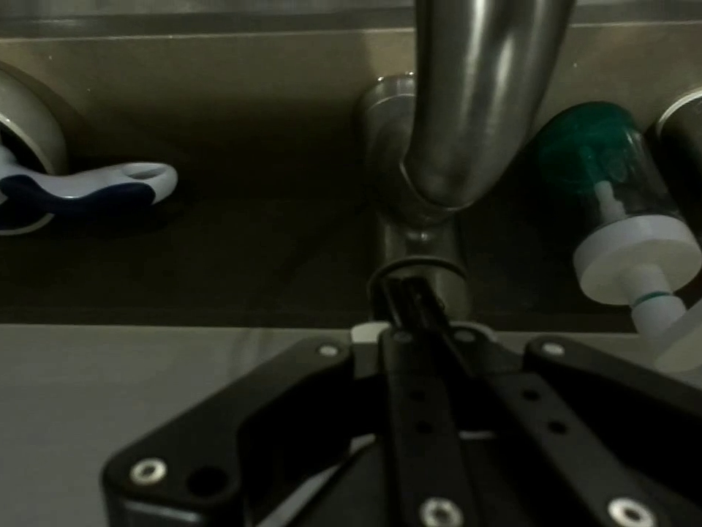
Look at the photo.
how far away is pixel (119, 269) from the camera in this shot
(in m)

0.38 m

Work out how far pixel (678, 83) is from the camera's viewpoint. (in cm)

34 cm

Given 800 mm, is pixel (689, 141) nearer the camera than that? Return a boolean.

true

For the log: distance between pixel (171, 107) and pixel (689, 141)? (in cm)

32 cm

